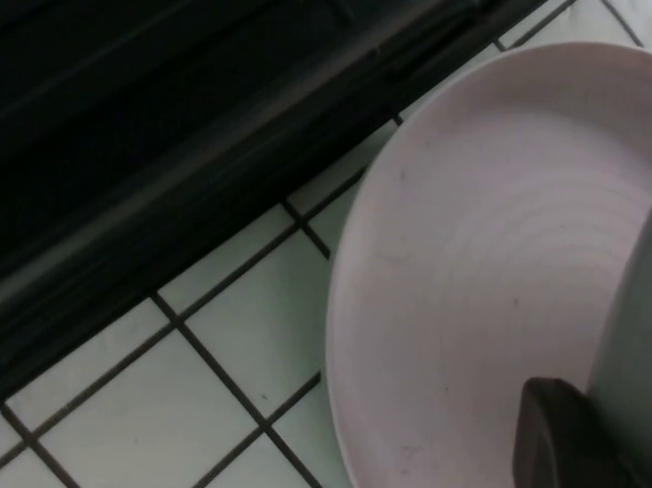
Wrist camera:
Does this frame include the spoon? No
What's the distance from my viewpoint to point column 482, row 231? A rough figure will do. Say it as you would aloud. Two hundred ninety-one millimetres
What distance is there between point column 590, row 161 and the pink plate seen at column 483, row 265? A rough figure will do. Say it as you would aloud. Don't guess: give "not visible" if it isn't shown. Seventy-two millimetres
